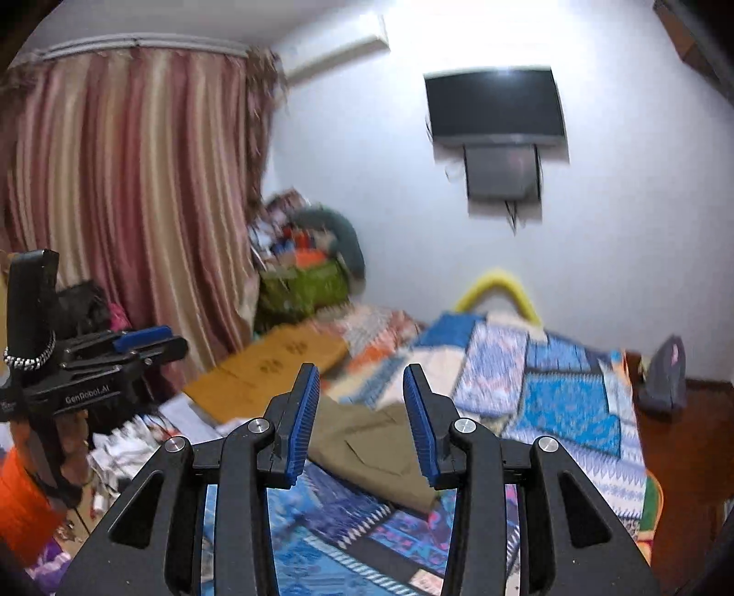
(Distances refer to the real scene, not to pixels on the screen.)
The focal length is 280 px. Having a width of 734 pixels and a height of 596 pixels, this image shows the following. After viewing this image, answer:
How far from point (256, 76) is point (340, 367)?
2235mm

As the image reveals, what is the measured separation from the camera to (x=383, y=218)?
5.645ft

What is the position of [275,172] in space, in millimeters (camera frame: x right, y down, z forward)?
(-688, -1081, 2080)

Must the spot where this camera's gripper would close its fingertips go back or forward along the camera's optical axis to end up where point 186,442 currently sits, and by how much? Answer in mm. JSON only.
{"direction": "back", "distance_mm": 64}

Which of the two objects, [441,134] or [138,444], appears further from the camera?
[441,134]

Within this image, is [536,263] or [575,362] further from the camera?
[536,263]

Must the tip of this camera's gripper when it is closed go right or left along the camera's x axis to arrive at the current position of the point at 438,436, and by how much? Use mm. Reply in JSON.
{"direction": "right", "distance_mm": 21}

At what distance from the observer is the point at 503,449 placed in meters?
0.065

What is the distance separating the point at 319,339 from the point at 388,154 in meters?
1.205

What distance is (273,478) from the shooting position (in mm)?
64

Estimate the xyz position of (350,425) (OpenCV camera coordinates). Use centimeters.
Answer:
(-1.7, 22.3, 49.0)

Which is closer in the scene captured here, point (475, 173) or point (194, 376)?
point (475, 173)

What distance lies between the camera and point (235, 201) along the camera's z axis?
1712 millimetres

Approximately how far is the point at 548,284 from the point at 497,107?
3.186 feet

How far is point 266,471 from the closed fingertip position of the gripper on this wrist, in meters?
0.071

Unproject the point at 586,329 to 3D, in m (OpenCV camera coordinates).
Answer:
(1.274, 0.142, 1.208)

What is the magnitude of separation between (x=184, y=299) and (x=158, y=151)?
946mm

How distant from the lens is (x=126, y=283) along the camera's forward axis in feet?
3.806

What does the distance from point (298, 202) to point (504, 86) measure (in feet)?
5.190

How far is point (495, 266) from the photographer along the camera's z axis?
56.33 inches

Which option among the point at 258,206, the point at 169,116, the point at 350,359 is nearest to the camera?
the point at 350,359

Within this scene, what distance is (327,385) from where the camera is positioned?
86.1 centimetres

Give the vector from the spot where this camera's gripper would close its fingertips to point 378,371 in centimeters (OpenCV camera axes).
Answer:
(5.5, 15.6, 67.0)

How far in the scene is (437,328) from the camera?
0.918m

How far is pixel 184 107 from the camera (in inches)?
50.14

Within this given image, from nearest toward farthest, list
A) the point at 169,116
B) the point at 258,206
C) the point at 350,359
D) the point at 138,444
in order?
the point at 138,444 < the point at 350,359 < the point at 169,116 < the point at 258,206

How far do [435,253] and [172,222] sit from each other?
5.189ft
